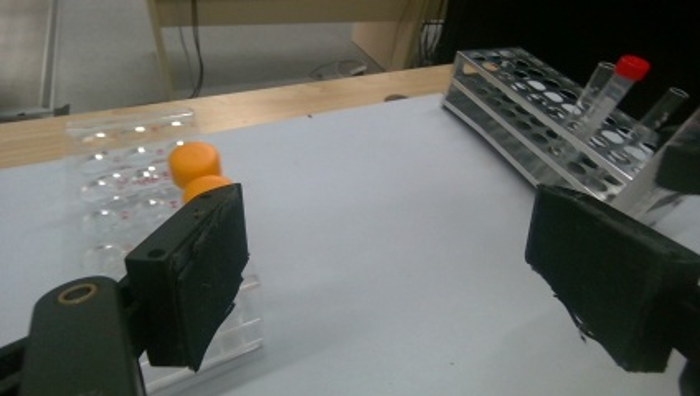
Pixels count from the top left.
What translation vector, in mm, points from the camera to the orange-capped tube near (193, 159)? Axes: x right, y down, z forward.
(-66, -16, 151)
